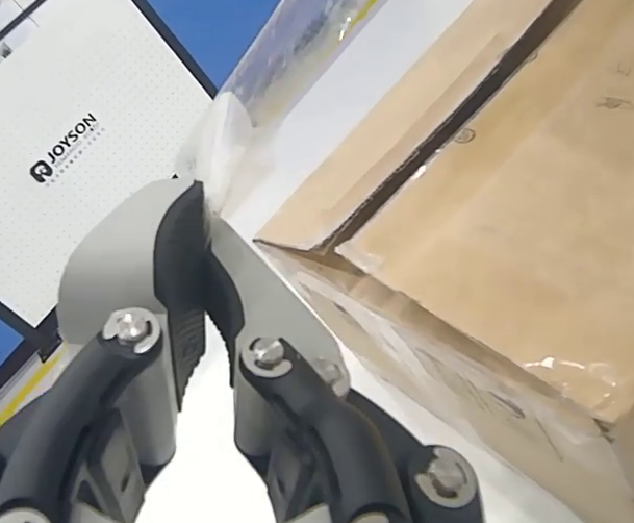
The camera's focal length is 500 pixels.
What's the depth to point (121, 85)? 6.9 ft.
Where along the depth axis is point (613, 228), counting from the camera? 0.7 ft.
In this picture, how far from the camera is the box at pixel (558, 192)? 0.7 ft.
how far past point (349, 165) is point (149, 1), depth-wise 5.9 ft.
